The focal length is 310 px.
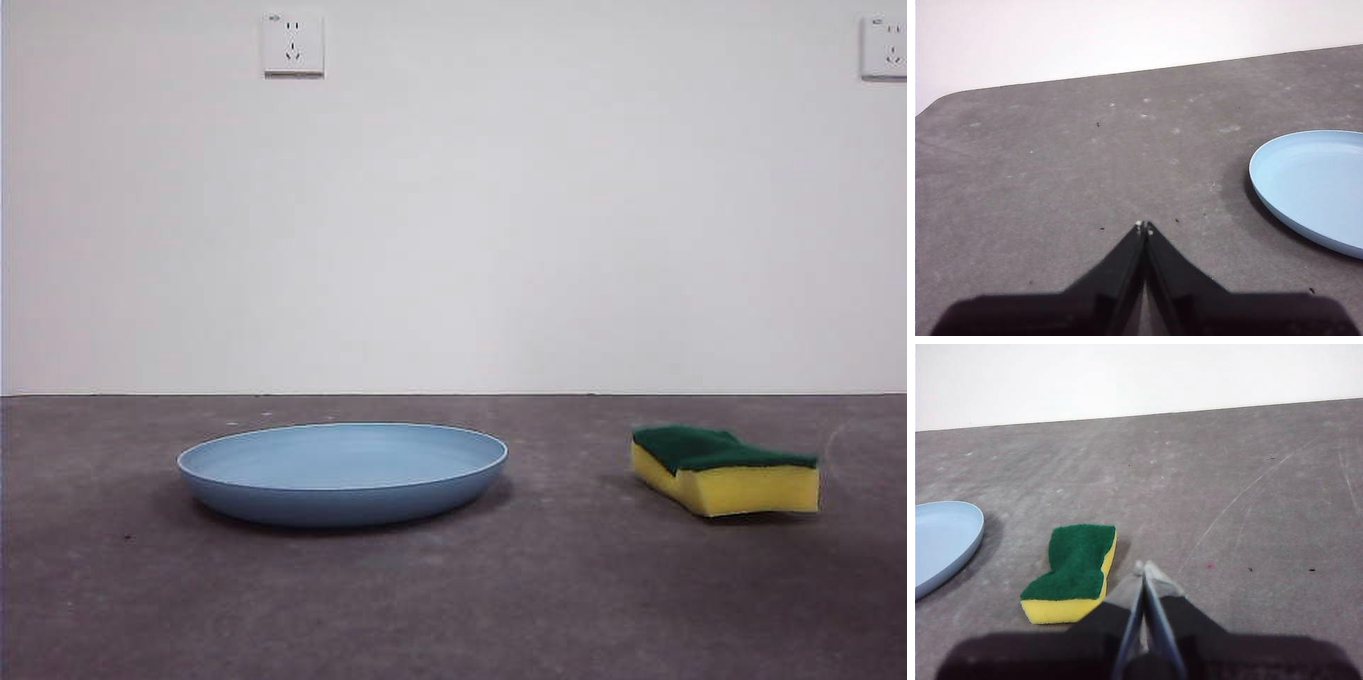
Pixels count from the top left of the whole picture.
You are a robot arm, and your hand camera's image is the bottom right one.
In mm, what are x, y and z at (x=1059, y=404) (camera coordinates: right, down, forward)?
(-210, -261, 781)

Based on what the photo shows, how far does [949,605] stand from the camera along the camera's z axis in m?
0.302

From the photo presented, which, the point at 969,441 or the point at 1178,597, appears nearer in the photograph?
the point at 1178,597

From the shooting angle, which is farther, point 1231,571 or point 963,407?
point 963,407

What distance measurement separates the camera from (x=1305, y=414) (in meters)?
0.623

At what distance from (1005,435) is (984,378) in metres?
0.159

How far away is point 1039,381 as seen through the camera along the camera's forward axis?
75.6 cm

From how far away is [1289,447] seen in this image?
1.652 ft

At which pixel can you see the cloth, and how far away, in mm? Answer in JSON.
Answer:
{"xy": [1072, 571], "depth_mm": 271}

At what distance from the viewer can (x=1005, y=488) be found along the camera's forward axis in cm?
50.3

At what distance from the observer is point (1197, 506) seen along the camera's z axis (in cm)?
39.3

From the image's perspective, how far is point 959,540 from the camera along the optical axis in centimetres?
38.1

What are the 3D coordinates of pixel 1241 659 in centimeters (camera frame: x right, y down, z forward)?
(1.6, 2.5, 5.4)

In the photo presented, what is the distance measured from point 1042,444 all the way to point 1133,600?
625 millimetres

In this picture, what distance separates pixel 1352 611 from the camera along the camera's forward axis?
24.4cm

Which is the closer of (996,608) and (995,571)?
(996,608)

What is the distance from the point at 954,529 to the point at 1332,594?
422mm

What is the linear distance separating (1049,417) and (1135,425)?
0.248 metres
